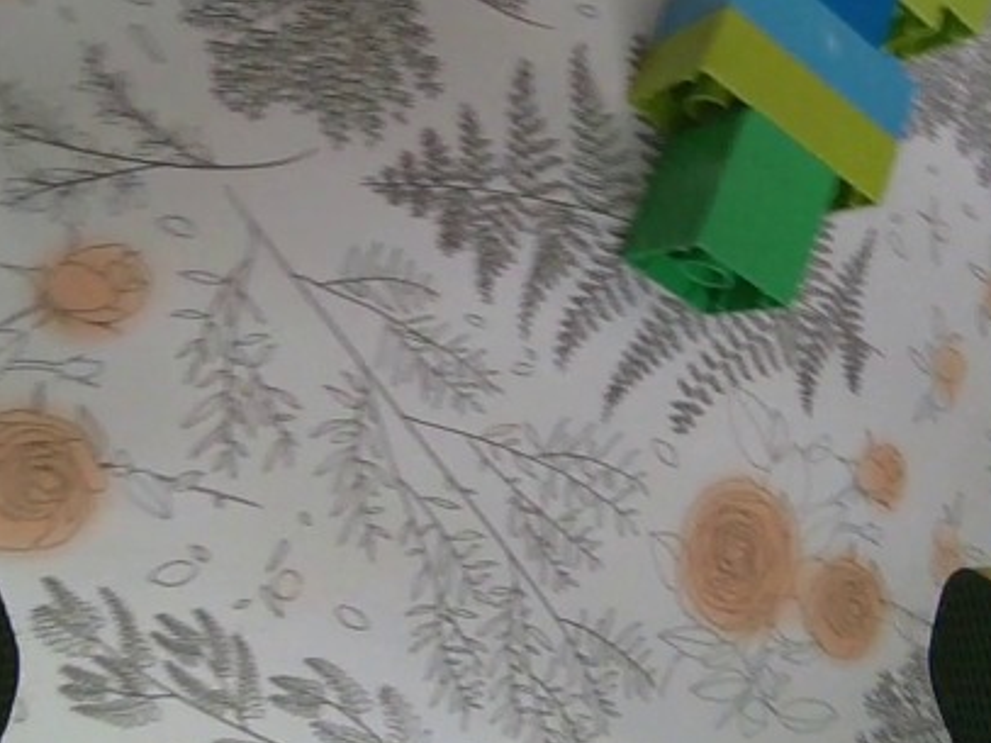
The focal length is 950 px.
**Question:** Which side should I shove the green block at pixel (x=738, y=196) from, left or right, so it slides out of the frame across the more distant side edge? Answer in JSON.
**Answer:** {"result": "right"}

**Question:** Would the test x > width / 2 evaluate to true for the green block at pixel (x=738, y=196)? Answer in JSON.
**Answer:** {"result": "yes"}

